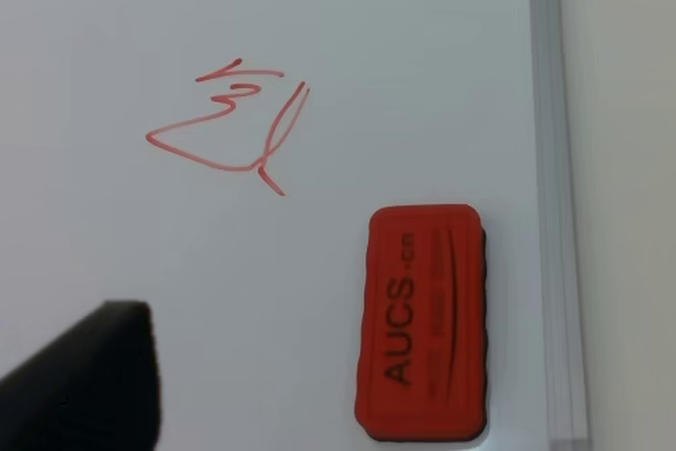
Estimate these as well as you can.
(1) Robot, how far are your fingertips from the eraser at pixel <420, 319> in centimetres?
Solution: 27.9
